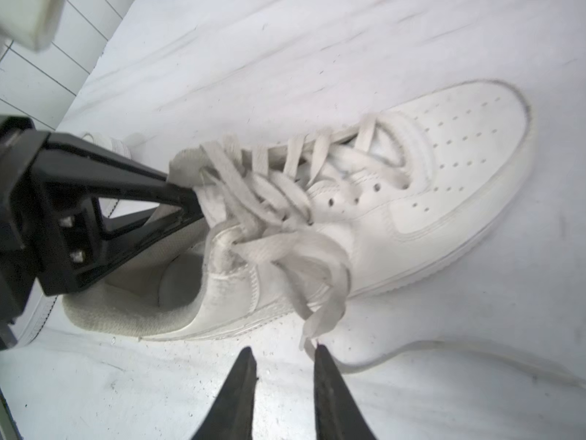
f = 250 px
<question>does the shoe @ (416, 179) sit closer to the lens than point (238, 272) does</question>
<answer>No.</answer>
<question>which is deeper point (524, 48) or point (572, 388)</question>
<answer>Point (524, 48).</answer>
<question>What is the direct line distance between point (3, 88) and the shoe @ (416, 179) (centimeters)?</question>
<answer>69.8 cm.</answer>
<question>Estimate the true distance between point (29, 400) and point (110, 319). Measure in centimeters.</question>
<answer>27.9 cm.</answer>
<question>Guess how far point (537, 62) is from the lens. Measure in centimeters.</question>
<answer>19.6 cm.</answer>
